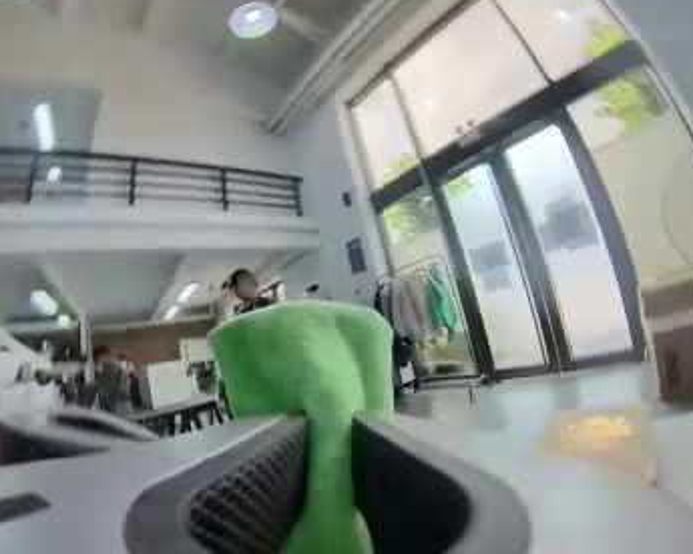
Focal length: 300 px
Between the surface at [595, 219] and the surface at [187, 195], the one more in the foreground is the surface at [595, 219].
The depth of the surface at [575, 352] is 2.5 m.
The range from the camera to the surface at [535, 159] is 2.6 m.
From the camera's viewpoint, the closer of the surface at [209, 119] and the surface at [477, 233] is the surface at [477, 233].
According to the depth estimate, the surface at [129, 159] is 3.2 m from the camera.
